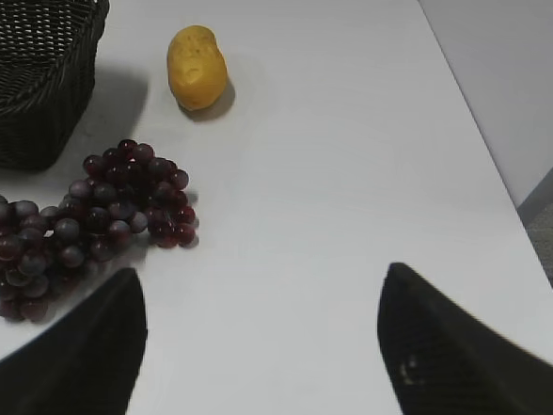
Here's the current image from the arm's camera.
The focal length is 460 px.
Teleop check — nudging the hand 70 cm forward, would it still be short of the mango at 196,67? no
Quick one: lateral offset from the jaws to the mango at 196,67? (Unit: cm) 5.9 cm to the left
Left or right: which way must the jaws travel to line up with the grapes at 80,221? left
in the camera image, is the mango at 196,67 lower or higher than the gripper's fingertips higher
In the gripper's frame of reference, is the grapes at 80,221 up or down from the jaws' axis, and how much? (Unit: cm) 6.4 cm down
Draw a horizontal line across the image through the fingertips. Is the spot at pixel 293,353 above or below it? below
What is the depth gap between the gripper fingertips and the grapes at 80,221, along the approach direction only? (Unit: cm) 18.4 cm
